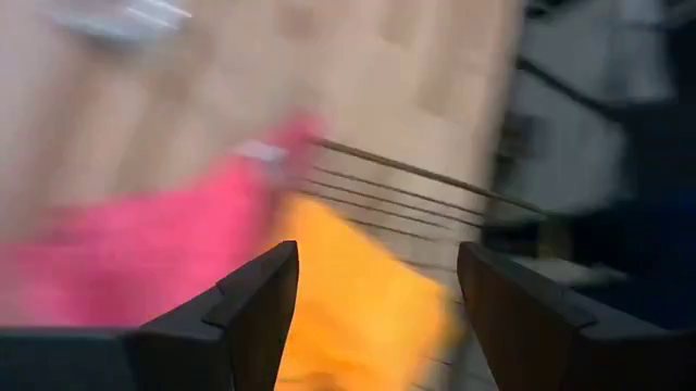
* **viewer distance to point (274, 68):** 32.7 centimetres
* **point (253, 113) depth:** 31.6 centimetres
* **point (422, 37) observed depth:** 40.3 centimetres
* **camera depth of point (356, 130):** 35.6 centimetres
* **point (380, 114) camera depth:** 36.9 centimetres
